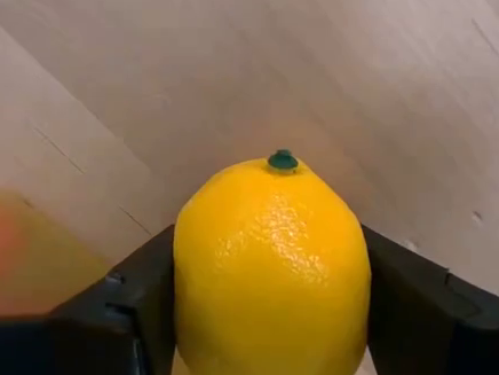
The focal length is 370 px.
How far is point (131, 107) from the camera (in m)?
0.113
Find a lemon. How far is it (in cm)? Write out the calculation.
Pixel: (272, 271)
Endpoints: (175, 267), (369, 267)
Size in the image = 369 − 175 = 194 px
Real size ≈ 4.2 cm
Distance = focal length × real size / size in the image = 370 × 4.2 / 194 = 8.0 cm
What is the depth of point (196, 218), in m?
0.083
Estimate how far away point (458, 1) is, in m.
0.090
